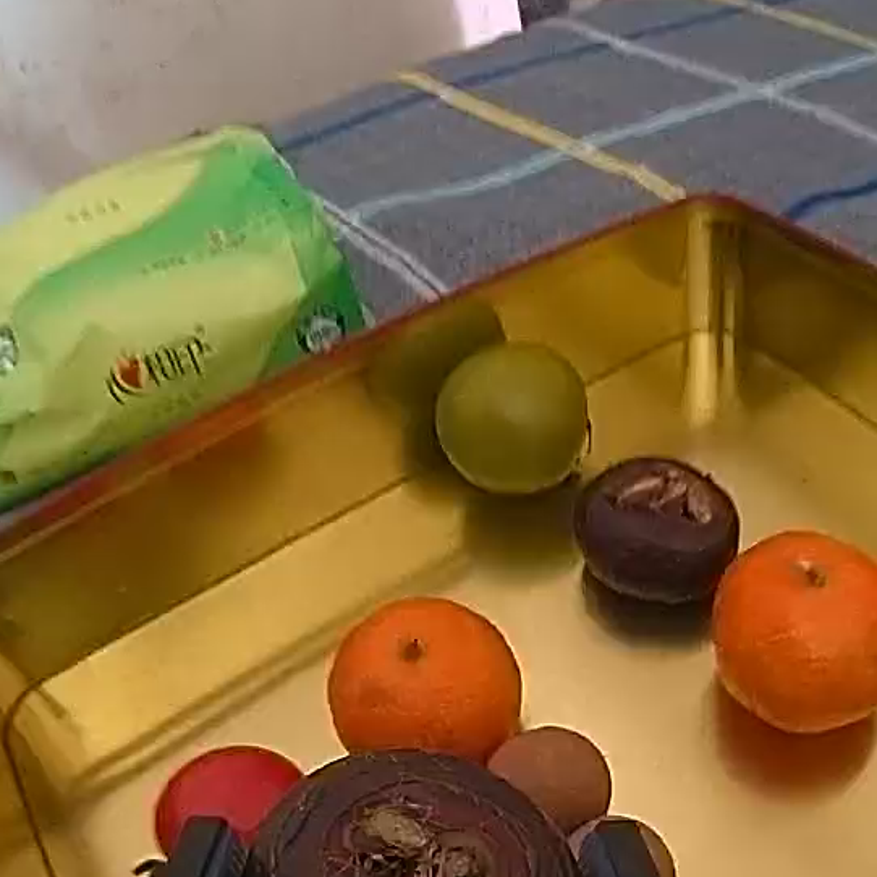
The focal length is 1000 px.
<question>If the robot collected items in top-down order as shown in the photo, which of the green pack or the green fruit near <513, 411> would be collected earlier?</question>
<answer>The green pack</answer>
<question>If the green pack is towed to the left on screen, is it being pulled toward the green fruit near <513, 411>?</question>
<answer>No</answer>
<question>If a cursor moved straight across the picture from right to left, would it pass the green pack before the green fruit near <513, 411>?</question>
<answer>No</answer>
<question>With a gradient filter shading the lower part of the frame, which of the green fruit near <513, 411> or the green pack receives heavier shading?</question>
<answer>The green fruit</answer>
